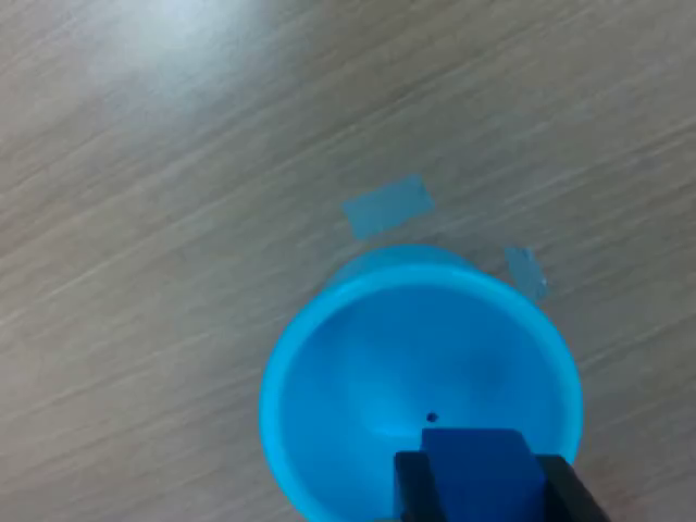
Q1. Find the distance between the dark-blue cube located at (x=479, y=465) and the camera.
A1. 15.6 cm

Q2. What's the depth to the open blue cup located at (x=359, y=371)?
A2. 27.4 cm

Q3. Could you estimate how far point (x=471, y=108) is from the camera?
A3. 25.5 cm

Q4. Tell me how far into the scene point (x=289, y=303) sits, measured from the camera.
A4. 27.6 cm

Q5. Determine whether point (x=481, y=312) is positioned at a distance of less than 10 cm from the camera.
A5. No

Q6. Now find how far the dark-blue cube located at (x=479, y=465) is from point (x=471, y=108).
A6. 14.7 cm

